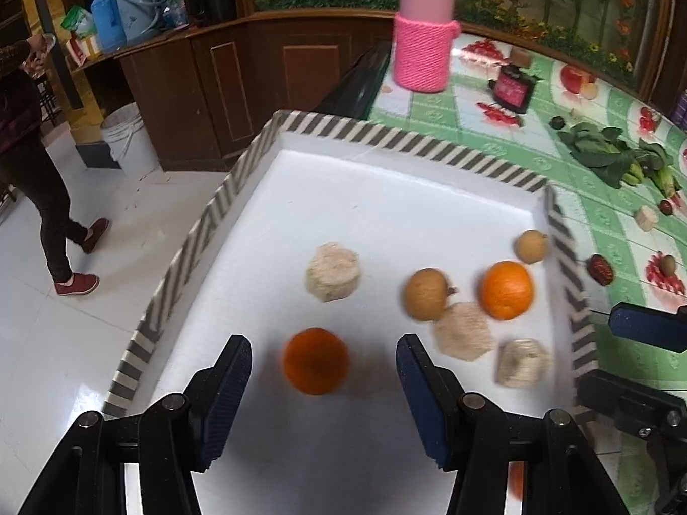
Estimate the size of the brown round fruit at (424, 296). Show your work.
Physical size ≈ 2.7 cm
Edge pixels: (413, 318), (439, 270)
Apparent size = sqrt((439 - 413)^2 + (318 - 270)^2) = 55 px
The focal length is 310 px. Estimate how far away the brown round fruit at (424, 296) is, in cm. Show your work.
Depth = focal length * physical size / apparent size = 310 * 2.7 / 55 = 15.2 cm
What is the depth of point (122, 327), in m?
0.97
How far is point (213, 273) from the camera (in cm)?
17.2
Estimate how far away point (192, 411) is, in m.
0.07
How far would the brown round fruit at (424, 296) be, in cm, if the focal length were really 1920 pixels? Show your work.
Depth = focal length * physical size / apparent size = 1920 * 2.7 / 55 = 94.3 cm
